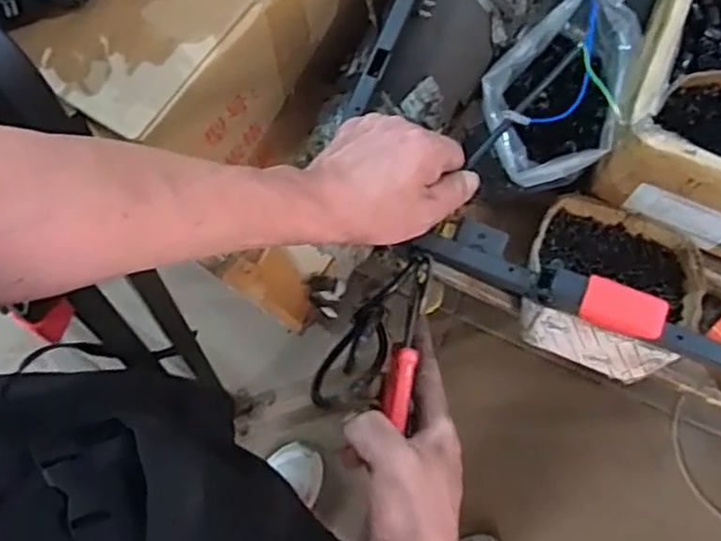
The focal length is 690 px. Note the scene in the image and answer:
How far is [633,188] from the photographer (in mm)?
633

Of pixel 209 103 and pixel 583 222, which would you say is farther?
pixel 583 222

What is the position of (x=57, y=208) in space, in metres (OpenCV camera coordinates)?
(-0.151, -0.033, 0.357)

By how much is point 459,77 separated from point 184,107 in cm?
24.6

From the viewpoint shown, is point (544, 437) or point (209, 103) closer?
point (209, 103)

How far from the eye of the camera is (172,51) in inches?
20.66

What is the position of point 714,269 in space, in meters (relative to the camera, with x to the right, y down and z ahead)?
(0.374, -0.003, 0.715)

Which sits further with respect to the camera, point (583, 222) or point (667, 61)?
point (583, 222)

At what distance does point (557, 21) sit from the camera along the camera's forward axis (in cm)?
61.9

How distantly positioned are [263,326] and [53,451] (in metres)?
1.010

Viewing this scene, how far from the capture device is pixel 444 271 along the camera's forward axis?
0.725 metres

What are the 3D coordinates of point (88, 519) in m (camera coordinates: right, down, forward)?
(-0.139, 0.125, 0.385)

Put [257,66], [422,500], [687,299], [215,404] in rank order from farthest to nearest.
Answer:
[215,404]
[687,299]
[257,66]
[422,500]

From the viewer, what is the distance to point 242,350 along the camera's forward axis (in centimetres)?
140.1

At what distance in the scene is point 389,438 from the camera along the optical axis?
1.551ft

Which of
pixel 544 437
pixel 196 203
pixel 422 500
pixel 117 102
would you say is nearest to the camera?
pixel 196 203

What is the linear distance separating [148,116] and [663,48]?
1.403ft

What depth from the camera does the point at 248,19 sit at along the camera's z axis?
0.532 meters

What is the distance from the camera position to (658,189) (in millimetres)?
623

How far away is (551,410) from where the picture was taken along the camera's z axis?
4.281 feet

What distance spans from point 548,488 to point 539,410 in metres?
0.134

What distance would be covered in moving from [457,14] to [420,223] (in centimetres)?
22.9

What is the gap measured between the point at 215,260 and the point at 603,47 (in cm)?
46.6
